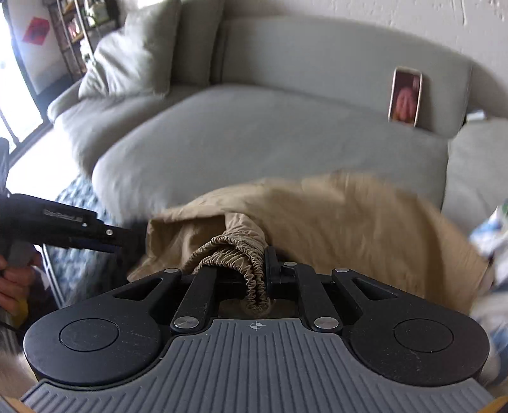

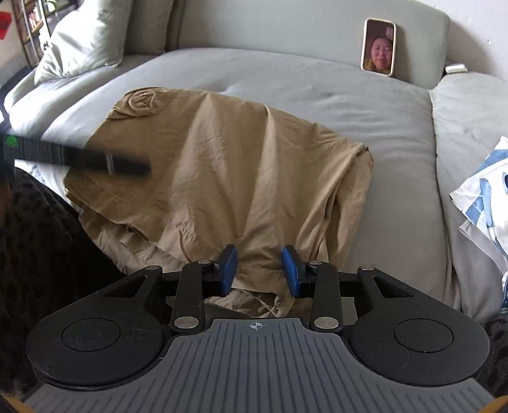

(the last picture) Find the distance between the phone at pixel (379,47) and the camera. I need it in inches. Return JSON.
{"result_in": 16.1}
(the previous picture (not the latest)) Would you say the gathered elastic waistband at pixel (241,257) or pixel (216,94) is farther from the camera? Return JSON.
{"result": "pixel (216,94)"}
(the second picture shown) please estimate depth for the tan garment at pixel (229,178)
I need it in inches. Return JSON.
{"result_in": 6.1}
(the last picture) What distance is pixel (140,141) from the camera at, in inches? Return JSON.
{"result_in": 6.8}
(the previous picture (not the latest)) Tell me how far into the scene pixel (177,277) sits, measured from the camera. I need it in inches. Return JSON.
{"result_in": 3.4}
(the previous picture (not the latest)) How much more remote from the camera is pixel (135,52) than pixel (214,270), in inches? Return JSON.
{"result_in": 30.0}
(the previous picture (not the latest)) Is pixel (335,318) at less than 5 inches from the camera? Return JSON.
{"result": true}
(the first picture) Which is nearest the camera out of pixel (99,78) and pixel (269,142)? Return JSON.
{"result": "pixel (269,142)"}
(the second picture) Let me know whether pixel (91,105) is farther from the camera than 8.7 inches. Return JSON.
{"result": true}
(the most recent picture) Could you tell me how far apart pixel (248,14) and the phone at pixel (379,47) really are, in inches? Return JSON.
{"result_in": 15.1}
